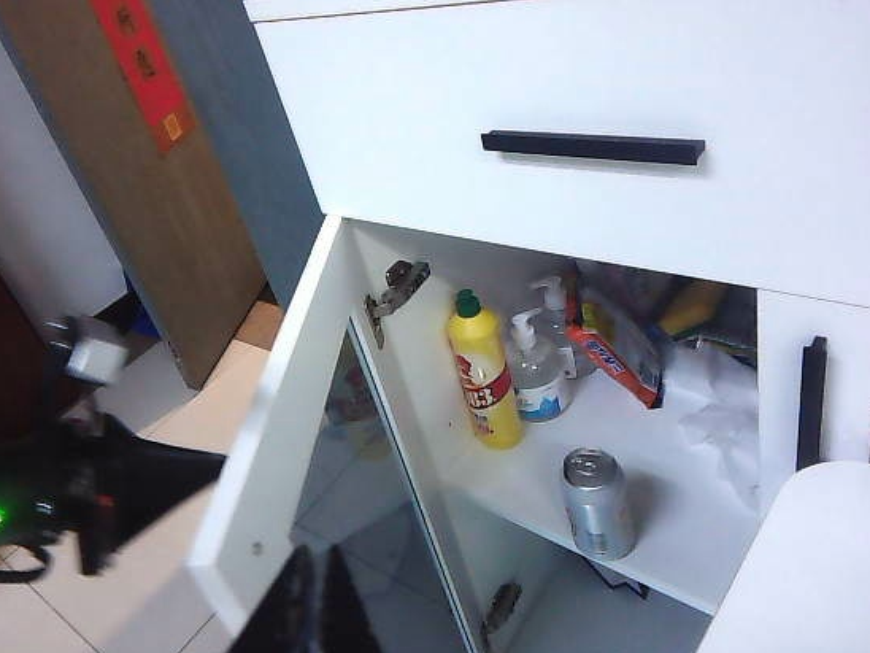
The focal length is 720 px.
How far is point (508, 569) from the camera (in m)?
1.12
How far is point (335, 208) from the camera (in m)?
0.70
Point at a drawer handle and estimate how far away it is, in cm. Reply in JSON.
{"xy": [540, 143], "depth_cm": 47.8}
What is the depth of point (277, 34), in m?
0.61
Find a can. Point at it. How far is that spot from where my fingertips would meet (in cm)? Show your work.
Where the fingertips would meet: at (314, 557), depth ≈ 9.6 cm
Can: at (592, 483), depth ≈ 71.1 cm
Ahead = object depth - fingertip depth = 71.1 - 9.6 = 61.5 cm
Right of the fingertips ≈ 21.6 cm
Down from the fingertips ≈ 16.7 cm
Total distance = sqrt(ahead^2 + right^2 + down^2) = sqrt(61.5^2 + 21.6^2 + 16.7^2) = 67.3 cm
